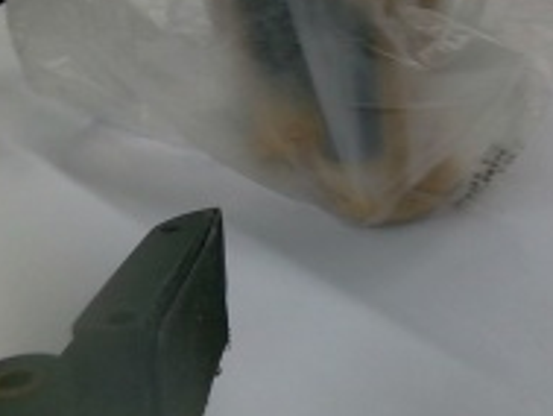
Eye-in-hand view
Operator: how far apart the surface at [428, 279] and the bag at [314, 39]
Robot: ~9.9 centimeters
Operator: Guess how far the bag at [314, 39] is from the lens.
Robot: ~22.2 centimeters
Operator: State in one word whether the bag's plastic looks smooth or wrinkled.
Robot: Wrinkled
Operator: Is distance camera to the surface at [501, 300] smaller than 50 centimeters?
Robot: yep
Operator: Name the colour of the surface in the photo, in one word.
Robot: White
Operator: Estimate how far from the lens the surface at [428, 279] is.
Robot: ~24.1 centimeters
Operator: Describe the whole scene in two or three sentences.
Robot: A clear plastic bag lies on a plain white surface, with something tan and dark blue-grey inside it and small dark printed marks near its right side. A dark gripper finger reaches in from the lower left. The image is rather blurry, and soft shadows fall across the surface.
